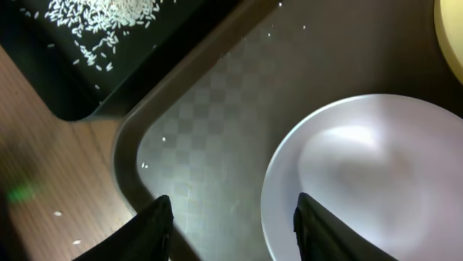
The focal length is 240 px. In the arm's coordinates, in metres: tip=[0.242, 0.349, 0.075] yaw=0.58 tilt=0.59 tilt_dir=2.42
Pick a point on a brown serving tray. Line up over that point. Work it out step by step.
Brown serving tray: at (187, 167)
Spot straight below the gripper: (248, 190)
Gap right in the image ≈ -0.048 m
Gap up in the image ≈ 0.017 m
Image right, in the arm's axes = (cos(yaw), sin(yaw)) = (cos(0.58), sin(0.58)) = (0.836, 0.548)
Image up, in the arm's axes = (-sin(yaw), cos(yaw)) = (-0.548, 0.836)
Move = gap right × image right + gap up × image up = -0.048 × (0.836, 0.548) + 0.017 × (-0.548, 0.836) = (-0.049, -0.012) m
Goal = tip + move = (0.242, 0.349) + (-0.049, -0.012) = (0.193, 0.337) m
Distance to move = √((-0.049)² + (-0.012)²) = 0.050 m
Lined up already (within 0.02 m)? 0.050 ≥ 0.02, so no
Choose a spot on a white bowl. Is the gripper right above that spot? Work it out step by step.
White bowl: at (362, 180)
Spot straight below the gripper: (248, 190)
Gap right in the image ≈ 0.078 m
Gap up in the image ≈ 0.008 m
Image right, in the arm's axes = (cos(yaw), sin(yaw)) = (cos(0.58), sin(0.58)) = (0.836, 0.548)
Image up, in the arm's axes = (-sin(yaw), cos(yaw)) = (-0.548, 0.836)
Move = gap right × image right + gap up × image up = 0.078 × (0.836, 0.548) + 0.008 × (-0.548, 0.836) = (0.061, 0.049) m
Goal = tip + move = (0.242, 0.349) + (0.061, 0.049) = (0.303, 0.398) m
Distance to move = √(0.061² + 0.049²) = 0.078 m
Lined up (within 0.02 m)? 0.078 ≥ 0.02, so no
